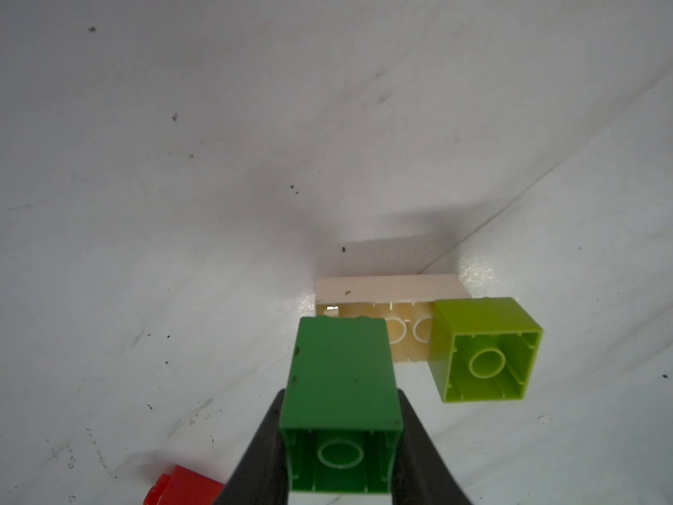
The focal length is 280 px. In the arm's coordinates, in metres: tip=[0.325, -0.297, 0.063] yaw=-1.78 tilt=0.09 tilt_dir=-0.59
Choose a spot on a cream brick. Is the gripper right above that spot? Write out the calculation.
Cream brick: at (378, 291)
Spot straight below the gripper: (342, 406)
Error right in the image ≈ 0.017 m
Error up in the image ≈ 0.022 m
Image right, in the arm's axes = (cos(yaw), sin(yaw)) = (cos(-1.78), sin(-1.78)) = (-0.208, -0.978)
Image up, in the arm's axes = (-sin(yaw), cos(yaw)) = (0.978, -0.208)
Move = error right × image right + error up × image up = 0.017 × (-0.208, -0.978) + 0.022 × (0.978, -0.208) = (0.018, -0.021) m
New position = tip + move = (0.325, -0.297) + (0.018, -0.021) = (0.343, -0.318) m
Length of the move = √(0.018² + (-0.021)²) = 0.028 m
Lined up (within 0.02 m)? 0.028 ≥ 0.02, so no
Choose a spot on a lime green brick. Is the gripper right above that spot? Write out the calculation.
Lime green brick: at (484, 349)
Spot straight below the gripper: (342, 406)
Error right in the image ≈ 0.050 m
Error up in the image ≈ 0.014 m
Image right, in the arm's axes = (cos(yaw), sin(yaw)) = (cos(-1.78), sin(-1.78)) = (-0.208, -0.978)
Image up, in the arm's axes = (-sin(yaw), cos(yaw)) = (0.978, -0.208)
Move = error right × image right + error up × image up = 0.050 × (-0.208, -0.978) + 0.014 × (0.978, -0.208) = (0.003, -0.052) m
New position = tip + move = (0.325, -0.297) + (0.003, -0.052) = (0.328, -0.349) m
Length of the move = √(0.003² + (-0.052)²) = 0.052 m
Lined up (within 0.02 m)? 0.052 ≥ 0.02, so no
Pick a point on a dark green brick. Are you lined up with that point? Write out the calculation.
Dark green brick: at (341, 376)
Spot straight below the gripper: (342, 406)
Error right in the image ≈ 0.000 m
Error up in the image ≈ 0.016 m
Image right, in the arm's axes = (cos(yaw), sin(yaw)) = (cos(-1.78), sin(-1.78)) = (-0.208, -0.978)
Image up, in the arm's axes = (-sin(yaw), cos(yaw)) = (0.978, -0.208)
Move = error right × image right + error up × image up = 0.000 × (-0.208, -0.978) + 0.016 × (0.978, -0.208) = (0.016, -0.003) m
New position = tip + move = (0.325, -0.297) + (0.016, -0.003) = (0.341, -0.300) m
Length of the move = √(0.016² + (-0.003)²) = 0.016 m
Lined up (within 0.02 m)? 0.016 < 0.02, so yes
